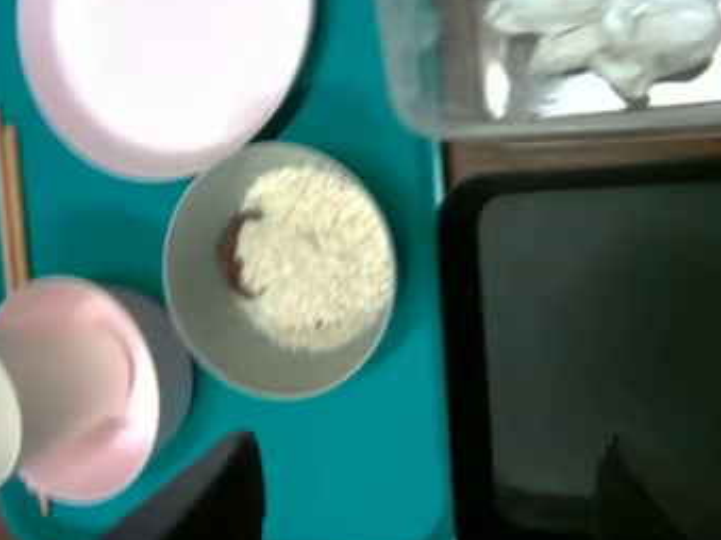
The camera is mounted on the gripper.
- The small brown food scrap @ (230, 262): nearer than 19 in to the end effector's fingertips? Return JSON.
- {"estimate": true}
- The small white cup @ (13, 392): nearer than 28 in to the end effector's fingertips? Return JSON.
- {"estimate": true}
